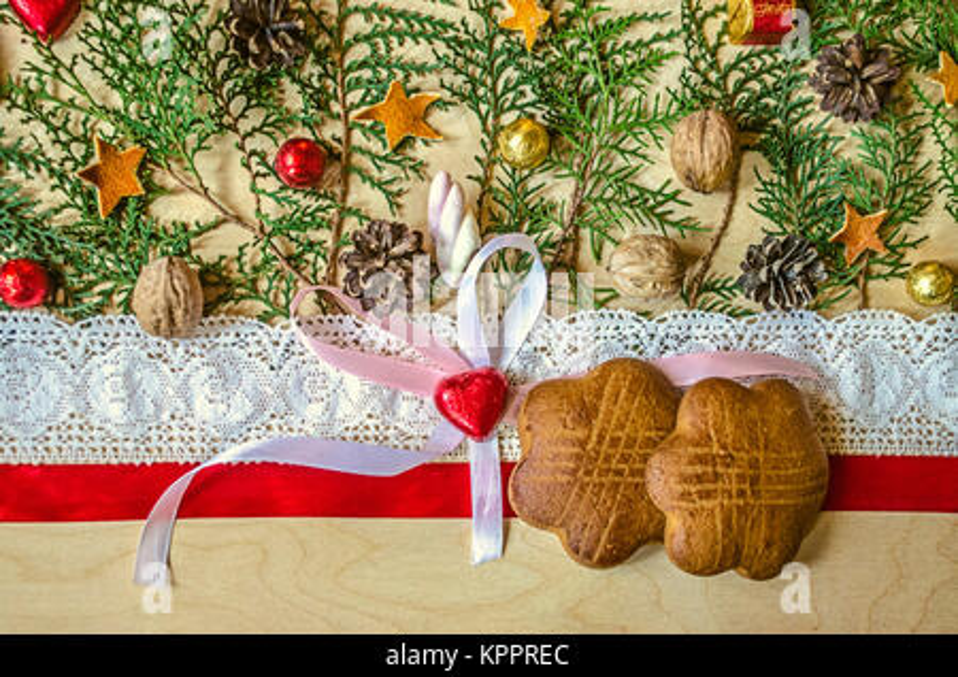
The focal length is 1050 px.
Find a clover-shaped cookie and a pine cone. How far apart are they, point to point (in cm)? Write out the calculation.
Clover-shaped cookie: at (595, 458), depth ≈ 45.1 cm
Pine cone: at (384, 267), depth ≈ 46.3 cm
Difference in the image plane ≈ 12.4 cm
Depth difference = 46.3 - 45.1 = 1.2 cm
Distance = sqrt(difference in the image plane^2 + depth difference^2) = sqrt(12.4^2 + 1.2^2) = 12.5 cm
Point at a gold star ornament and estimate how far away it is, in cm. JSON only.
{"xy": [401, 116], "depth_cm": 47.2}
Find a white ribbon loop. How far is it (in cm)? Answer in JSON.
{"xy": [482, 358], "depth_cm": 47.1}
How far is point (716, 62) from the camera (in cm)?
47.8
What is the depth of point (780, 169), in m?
0.477
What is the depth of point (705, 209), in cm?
48.4
